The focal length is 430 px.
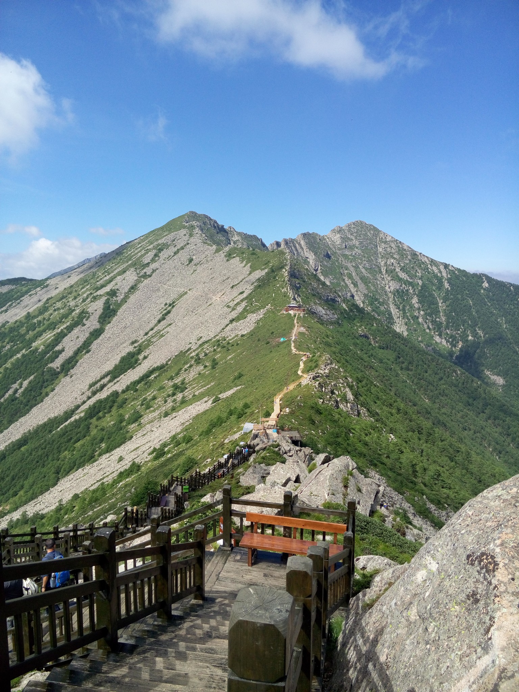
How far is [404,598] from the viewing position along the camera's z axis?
471cm

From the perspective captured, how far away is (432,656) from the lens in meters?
3.81

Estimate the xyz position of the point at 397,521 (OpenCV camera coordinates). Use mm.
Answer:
(5253, 6684, 16375)

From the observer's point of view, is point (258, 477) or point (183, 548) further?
point (258, 477)

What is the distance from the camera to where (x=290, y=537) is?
30.8 feet

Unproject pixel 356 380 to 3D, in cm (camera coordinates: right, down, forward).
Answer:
(946, 333, 4166)

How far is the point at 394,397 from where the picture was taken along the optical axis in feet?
161

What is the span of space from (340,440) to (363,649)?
22154 millimetres

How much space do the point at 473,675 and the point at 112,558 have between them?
3724mm

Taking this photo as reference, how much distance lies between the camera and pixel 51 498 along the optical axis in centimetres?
5097

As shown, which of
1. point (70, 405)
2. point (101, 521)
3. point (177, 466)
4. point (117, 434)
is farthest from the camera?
point (70, 405)

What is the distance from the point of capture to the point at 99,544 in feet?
16.1

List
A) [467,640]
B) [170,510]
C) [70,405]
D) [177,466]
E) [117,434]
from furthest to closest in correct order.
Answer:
1. [70,405]
2. [117,434]
3. [177,466]
4. [170,510]
5. [467,640]

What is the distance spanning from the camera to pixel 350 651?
212 inches

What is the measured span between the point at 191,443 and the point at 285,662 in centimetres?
3359

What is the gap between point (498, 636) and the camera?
11.0 ft

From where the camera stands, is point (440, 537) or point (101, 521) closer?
point (440, 537)

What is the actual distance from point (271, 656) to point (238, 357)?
52611 mm

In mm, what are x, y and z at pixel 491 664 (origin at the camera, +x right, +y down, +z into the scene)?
(1759, 2416, 3260)

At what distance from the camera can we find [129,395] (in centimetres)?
7075

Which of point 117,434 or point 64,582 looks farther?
point 117,434

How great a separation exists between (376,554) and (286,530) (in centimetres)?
287

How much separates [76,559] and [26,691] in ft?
3.71
